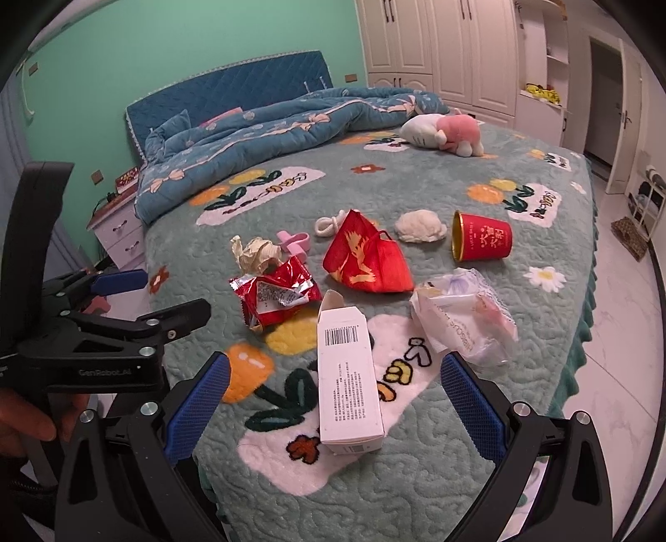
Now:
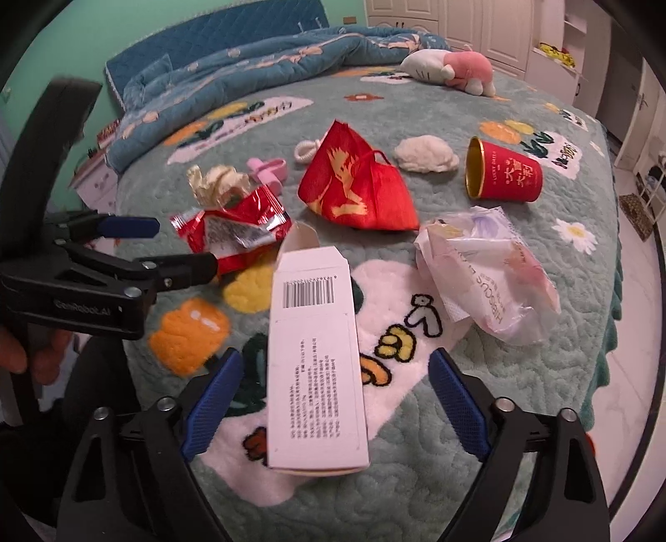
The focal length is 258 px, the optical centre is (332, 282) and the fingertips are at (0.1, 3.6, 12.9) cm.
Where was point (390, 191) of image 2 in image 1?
[391, 262]
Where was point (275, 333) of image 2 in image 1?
[322, 360]
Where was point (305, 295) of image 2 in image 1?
[339, 337]
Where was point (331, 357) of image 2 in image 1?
[358, 372]
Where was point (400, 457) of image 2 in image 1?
[405, 448]
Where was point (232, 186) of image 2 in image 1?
[271, 257]
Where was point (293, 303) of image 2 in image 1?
[332, 342]
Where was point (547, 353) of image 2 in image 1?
[513, 372]
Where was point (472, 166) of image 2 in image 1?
[456, 235]
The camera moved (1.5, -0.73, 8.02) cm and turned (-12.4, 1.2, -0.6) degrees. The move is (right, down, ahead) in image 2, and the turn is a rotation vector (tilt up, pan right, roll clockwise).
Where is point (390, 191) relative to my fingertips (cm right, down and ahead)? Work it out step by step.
Same point in image 1: (391, 262)
Lens distortion: too large to triangulate
Depth ≈ 21.8 cm
Right of the camera ≈ 5.2 cm
Down from the camera ≈ -8.3 cm
Offset = (right, down, depth) − fingertips = (5.2, -8.3, 21.8) − (0.1, 3.6, 12.9) = (5.1, -11.9, 8.9) cm
Between the fingers? no
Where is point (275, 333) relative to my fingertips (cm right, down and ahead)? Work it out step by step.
Same point in image 1: (322, 360)
Lens distortion: small
Corrected for the turn = (322, 360) rotated by (12.4, -1.2, 0.6) degrees = (317, 302)
Disparity in x = 317 − 275 = 42 px
Pixels from centre = 317 − 332 = -15 px
Depth = (focal length × move right − pixels from centre × move ahead) ÷ disparity = (258 × 1.5 − (-15) × 8.02) ÷ 42 = (387 − (-120.3)) ÷ 42 = 507.3 ÷ 42 = 12.1 cm
Right of the camera = (x − centre x) × depth ÷ focal length = (275 − 332) × 12.1 ÷ 258 = -2.7 cm
Down from the camera = (y − centre y) × depth ÷ focal length = (333 − 282) × 12.1 ÷ 258 = 2.4 cm
Offset = (right, down, depth) − fingertips = (-2.7, 2.4, 12.1) − (0.1, 3.6, 12.9) = (-2.8, -1.2, -0.8) cm
Between the fingers? maybe
